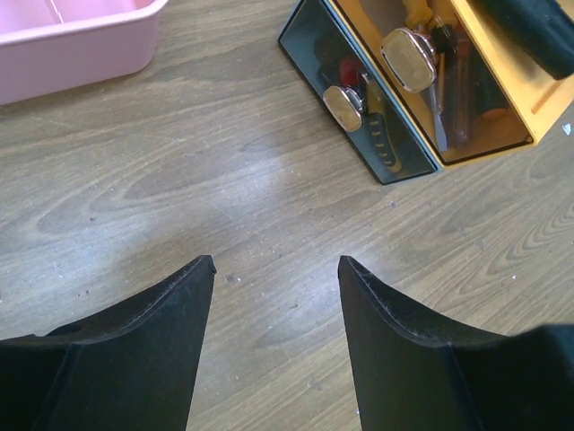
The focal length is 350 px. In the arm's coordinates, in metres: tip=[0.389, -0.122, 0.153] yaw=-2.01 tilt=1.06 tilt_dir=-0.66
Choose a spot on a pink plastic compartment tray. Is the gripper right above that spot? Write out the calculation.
Pink plastic compartment tray: at (58, 44)
Where the gripper would land: (219, 266)
Gap right in the image ≈ -0.100 m
Gap up in the image ≈ 0.113 m
Image right, in the arm's axes = (cos(yaw), sin(yaw)) = (cos(-2.01), sin(-2.01)) = (-0.425, -0.905)
Image up, in the arm's axes = (-sin(yaw), cos(yaw)) = (0.905, -0.425)
Move = gap right × image right + gap up × image up = -0.100 × (-0.425, -0.905) + 0.113 × (0.905, -0.425) = (0.145, 0.042) m
Target = tip + move = (0.389, -0.122) + (0.145, 0.042) = (0.534, -0.080) m
Distance to move = √(0.145² + 0.042²) = 0.151 m
Lined up (within 0.02 m)? 0.151 ≥ 0.02, so no
